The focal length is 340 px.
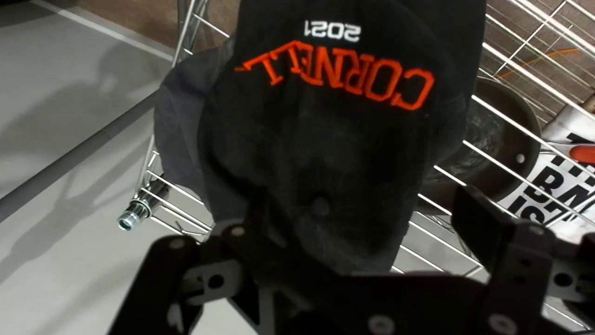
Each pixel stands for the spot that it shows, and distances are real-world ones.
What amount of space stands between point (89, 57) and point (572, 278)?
4.571 feet

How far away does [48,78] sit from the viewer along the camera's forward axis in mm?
1025

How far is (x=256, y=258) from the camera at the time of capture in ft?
0.315

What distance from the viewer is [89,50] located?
119.5 cm

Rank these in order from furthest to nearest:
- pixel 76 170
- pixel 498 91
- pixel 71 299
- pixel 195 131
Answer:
pixel 76 170 > pixel 71 299 > pixel 498 91 > pixel 195 131

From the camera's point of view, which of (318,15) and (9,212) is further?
(9,212)

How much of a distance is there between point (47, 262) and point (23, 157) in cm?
30.8

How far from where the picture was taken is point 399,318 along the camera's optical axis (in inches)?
2.83

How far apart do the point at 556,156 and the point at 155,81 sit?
115.3 centimetres

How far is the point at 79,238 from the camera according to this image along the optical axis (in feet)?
2.245

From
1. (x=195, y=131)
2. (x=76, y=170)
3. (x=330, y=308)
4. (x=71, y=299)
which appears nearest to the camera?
(x=330, y=308)

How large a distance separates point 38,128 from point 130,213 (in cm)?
70.8

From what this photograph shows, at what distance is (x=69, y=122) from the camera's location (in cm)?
91.7

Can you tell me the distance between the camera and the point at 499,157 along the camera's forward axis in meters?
0.521

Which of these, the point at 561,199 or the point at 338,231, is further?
the point at 561,199

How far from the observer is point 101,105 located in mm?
1007

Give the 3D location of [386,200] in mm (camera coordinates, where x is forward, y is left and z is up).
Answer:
(195, -49, -19)

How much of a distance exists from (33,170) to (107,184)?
0.158 metres

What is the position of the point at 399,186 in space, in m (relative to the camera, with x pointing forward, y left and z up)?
(0.192, -0.056, -0.010)

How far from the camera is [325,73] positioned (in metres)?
0.184

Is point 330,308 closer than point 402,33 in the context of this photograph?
Yes

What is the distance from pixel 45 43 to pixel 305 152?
134.7 centimetres

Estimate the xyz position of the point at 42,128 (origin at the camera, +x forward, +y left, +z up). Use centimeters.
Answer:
(87.2, 65.9, 10.1)
